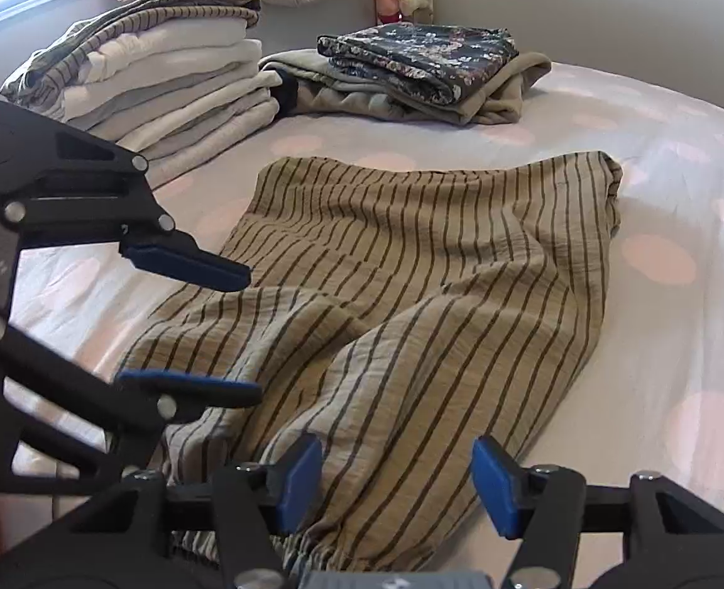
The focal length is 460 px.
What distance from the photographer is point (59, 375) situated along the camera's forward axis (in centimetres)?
11.0

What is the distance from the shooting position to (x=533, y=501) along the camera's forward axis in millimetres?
83

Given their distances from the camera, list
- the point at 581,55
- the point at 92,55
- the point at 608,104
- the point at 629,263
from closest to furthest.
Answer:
the point at 629,263
the point at 92,55
the point at 608,104
the point at 581,55

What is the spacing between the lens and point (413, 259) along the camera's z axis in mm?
333

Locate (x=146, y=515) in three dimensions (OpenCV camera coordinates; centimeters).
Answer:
(-3.9, 3.7, 7.0)

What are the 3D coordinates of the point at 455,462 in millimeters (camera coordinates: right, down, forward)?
(37, 67, 180)

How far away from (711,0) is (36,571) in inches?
76.98

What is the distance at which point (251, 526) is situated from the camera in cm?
7.0

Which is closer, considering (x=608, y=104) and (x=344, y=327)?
(x=344, y=327)

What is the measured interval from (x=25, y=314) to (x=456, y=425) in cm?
41.1

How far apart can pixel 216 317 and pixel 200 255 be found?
8.5cm

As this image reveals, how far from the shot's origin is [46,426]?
0.333 feet

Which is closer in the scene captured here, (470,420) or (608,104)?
(470,420)

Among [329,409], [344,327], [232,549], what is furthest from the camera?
[344,327]

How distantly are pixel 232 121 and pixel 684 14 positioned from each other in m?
1.63

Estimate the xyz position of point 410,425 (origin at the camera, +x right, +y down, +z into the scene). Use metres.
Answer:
(0.019, 0.053, 0.187)

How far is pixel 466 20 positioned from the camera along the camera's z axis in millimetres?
1810

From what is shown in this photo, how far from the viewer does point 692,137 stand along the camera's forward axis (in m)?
0.58

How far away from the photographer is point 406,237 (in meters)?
0.35

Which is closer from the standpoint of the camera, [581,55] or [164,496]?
[164,496]

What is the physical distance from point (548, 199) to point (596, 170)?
0.05 metres

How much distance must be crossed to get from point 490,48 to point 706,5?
1293 millimetres

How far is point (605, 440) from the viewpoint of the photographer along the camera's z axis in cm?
21.4
